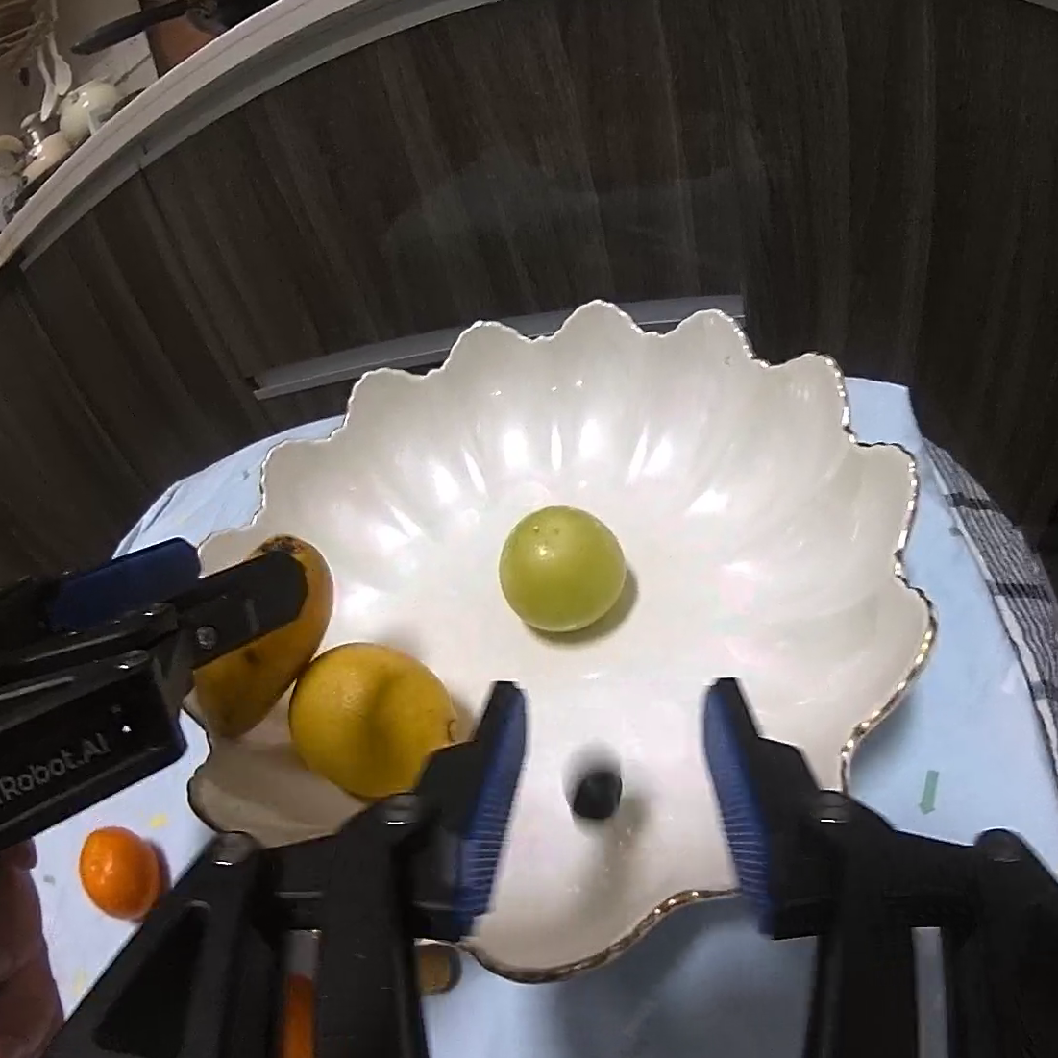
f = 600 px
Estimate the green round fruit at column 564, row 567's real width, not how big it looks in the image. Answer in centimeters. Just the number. 4.8
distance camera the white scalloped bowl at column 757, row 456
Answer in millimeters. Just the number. 242
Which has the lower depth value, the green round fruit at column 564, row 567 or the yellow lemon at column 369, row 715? yellow lemon
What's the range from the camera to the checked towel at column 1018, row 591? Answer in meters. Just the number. 0.213
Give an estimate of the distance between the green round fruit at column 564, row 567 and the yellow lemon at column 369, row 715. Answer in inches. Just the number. 3.3
